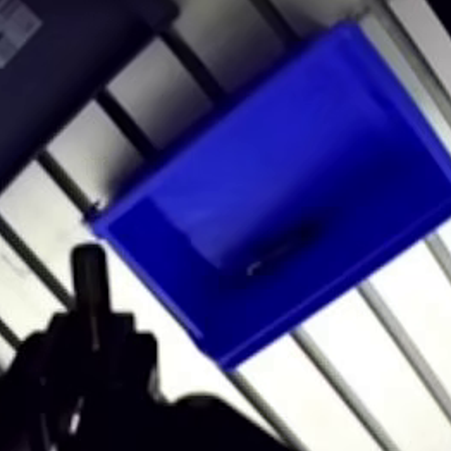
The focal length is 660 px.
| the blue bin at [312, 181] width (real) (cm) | 10 |
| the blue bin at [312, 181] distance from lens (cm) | 37 |
